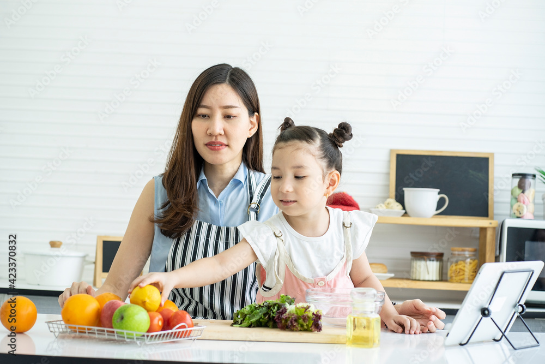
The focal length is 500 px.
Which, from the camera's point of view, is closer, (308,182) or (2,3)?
(308,182)

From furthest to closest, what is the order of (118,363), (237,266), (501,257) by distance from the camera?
(501,257) > (237,266) > (118,363)

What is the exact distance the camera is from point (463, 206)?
3990 millimetres

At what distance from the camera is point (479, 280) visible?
3.89ft

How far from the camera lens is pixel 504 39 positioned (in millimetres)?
4043

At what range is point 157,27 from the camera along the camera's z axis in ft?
13.4

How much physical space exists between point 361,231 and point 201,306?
62 cm

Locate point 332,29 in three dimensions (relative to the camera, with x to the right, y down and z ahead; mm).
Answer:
(482, -1227, 4070)

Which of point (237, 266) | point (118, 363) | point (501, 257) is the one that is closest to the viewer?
point (118, 363)

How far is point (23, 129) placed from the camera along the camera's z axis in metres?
4.10

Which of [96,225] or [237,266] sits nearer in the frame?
[237,266]

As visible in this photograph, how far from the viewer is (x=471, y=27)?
4.05 m

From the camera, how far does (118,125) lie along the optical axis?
409cm

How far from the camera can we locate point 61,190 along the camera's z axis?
13.4ft

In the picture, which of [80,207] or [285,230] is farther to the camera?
[80,207]

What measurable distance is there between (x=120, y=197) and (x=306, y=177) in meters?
2.85

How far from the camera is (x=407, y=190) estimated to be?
371 centimetres

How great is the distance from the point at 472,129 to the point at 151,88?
2.61 m

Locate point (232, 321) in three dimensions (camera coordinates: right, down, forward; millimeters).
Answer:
(-106, 370, 1337)

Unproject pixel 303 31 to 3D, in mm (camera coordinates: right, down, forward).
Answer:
(249, -1215, 4074)

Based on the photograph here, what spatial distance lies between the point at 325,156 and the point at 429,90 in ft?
8.87

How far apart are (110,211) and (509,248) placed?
3012 mm

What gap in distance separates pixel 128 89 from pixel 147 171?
2.24 feet
